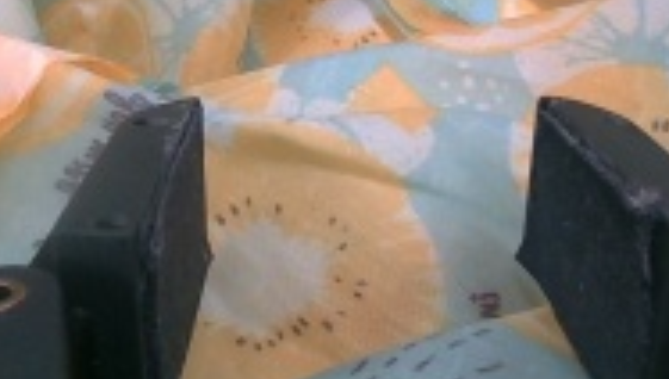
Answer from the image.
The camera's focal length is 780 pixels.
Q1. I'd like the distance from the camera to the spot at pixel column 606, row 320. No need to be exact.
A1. Somewhere near 3 in.

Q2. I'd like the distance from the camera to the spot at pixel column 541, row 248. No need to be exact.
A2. Somewhere near 4 in.

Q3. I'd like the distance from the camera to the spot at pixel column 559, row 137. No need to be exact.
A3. Somewhere near 4 in.

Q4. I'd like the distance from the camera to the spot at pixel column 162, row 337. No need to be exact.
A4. Somewhere near 3 in.

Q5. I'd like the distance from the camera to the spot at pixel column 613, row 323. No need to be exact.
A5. Somewhere near 3 in.

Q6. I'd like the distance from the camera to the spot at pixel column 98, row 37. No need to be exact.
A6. Somewhere near 7 in.

